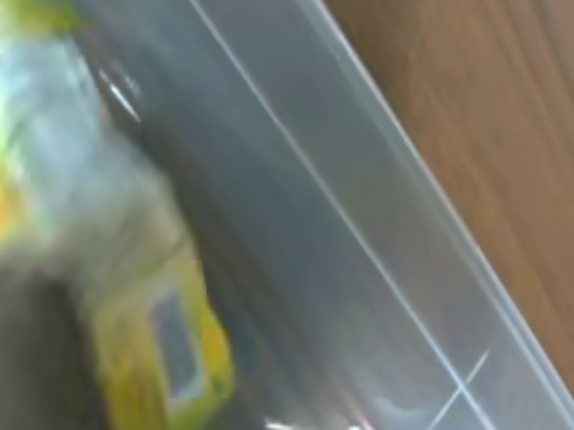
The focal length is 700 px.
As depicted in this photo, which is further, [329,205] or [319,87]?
[329,205]

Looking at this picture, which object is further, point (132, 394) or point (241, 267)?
point (241, 267)

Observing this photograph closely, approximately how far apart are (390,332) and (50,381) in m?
0.101

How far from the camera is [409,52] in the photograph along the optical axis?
291 mm

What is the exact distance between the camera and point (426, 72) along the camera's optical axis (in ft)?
0.965

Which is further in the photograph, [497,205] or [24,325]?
[497,205]

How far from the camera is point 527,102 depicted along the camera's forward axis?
323mm

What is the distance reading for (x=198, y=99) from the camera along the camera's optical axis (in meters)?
0.226

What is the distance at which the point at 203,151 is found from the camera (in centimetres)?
22.9

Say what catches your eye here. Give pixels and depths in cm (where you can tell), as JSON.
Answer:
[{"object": "clear tub", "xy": [362, 216]}, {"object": "yellow-green snack wrapper", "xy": [20, 170], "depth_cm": 18.5}]

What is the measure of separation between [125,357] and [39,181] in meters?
0.051

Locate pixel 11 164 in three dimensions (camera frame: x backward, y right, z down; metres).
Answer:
(-0.184, -0.069, -0.013)

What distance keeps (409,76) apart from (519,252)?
96 millimetres

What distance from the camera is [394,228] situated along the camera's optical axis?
0.172 meters

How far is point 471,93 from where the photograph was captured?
30.7 cm

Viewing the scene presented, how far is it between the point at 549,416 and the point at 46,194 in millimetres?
144

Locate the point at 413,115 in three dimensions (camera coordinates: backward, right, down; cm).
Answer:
(-28.9, 5.3, -4.2)

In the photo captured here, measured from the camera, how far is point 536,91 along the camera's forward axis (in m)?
0.326
